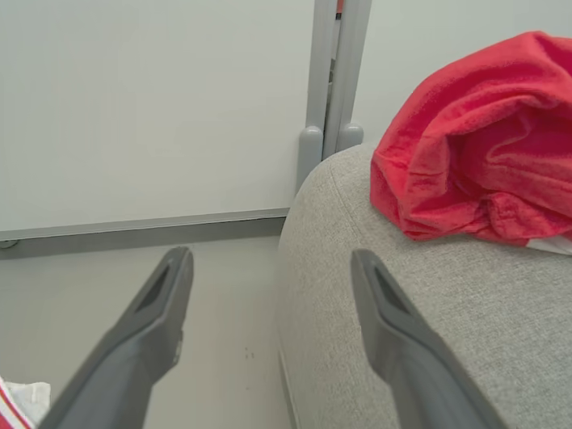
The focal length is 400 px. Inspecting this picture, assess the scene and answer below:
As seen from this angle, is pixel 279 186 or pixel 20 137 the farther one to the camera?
pixel 279 186

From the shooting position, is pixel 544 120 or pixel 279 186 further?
pixel 279 186

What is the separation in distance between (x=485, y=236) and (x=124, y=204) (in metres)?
0.580

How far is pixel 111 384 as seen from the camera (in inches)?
2.71

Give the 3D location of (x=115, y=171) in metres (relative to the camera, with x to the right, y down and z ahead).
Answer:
(-0.279, -0.070, 0.633)

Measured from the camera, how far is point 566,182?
0.719ft

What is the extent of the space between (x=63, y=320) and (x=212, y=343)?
0.248m

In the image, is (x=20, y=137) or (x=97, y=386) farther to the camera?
(x=20, y=137)

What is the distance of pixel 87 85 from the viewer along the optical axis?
1.798 ft

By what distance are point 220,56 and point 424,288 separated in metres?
0.457

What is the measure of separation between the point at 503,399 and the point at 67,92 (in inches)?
23.84

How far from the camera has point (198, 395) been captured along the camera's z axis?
20.58 inches

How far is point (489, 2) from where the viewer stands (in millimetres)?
604

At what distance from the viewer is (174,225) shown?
2.353 feet

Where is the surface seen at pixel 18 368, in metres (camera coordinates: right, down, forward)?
(-0.384, 0.223, 0.533)

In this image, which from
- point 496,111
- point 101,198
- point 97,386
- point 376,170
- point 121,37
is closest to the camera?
point 97,386

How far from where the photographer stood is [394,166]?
26.9 cm

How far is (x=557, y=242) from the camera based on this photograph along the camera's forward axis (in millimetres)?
241

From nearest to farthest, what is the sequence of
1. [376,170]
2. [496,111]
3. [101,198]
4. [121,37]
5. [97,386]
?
1. [97,386]
2. [496,111]
3. [376,170]
4. [121,37]
5. [101,198]

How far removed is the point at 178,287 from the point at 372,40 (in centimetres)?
60.0

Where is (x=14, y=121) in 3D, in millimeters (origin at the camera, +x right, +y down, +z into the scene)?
(-396, -136, 552)

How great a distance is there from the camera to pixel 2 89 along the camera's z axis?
0.524 metres

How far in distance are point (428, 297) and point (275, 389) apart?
0.367 m
